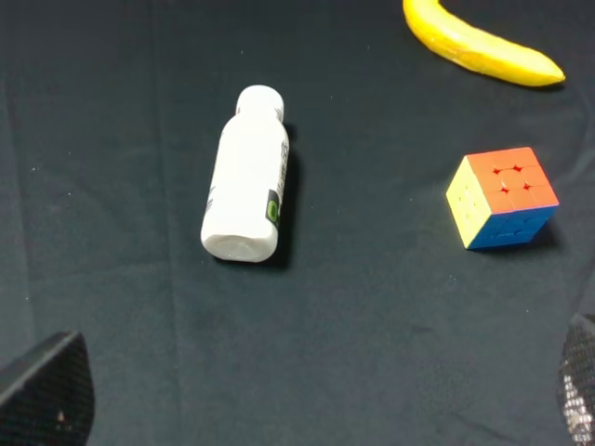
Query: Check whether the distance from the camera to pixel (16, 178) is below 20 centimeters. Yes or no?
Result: No.
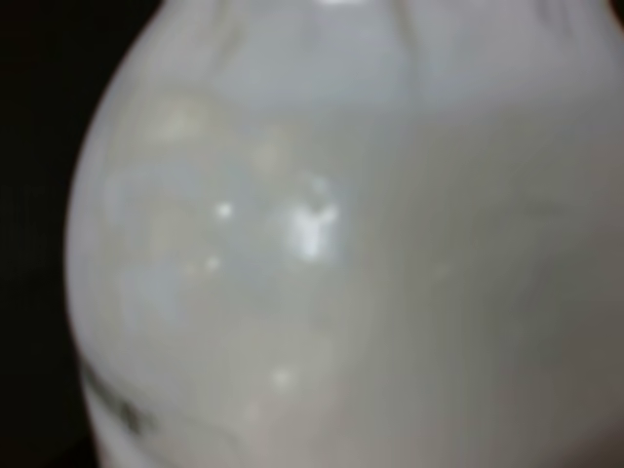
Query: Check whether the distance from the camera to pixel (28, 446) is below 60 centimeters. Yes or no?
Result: Yes.
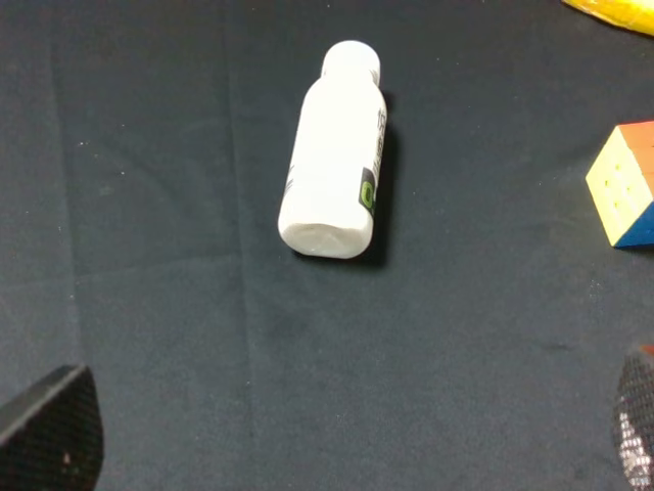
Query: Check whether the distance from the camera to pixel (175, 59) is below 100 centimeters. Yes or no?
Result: Yes.
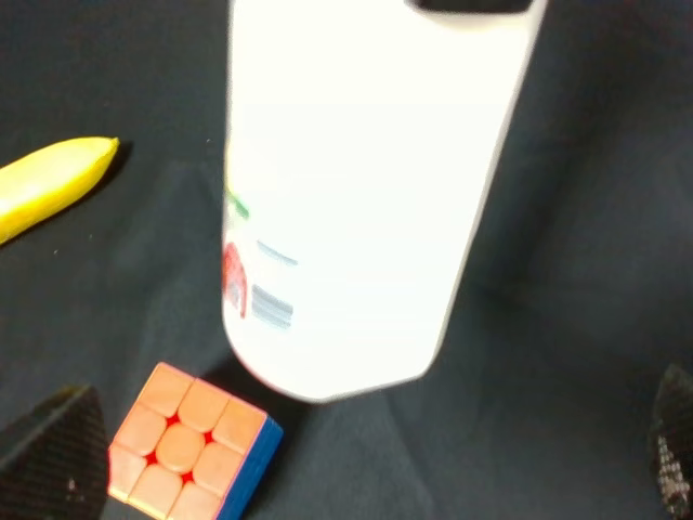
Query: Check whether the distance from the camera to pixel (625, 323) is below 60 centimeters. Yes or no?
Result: Yes.
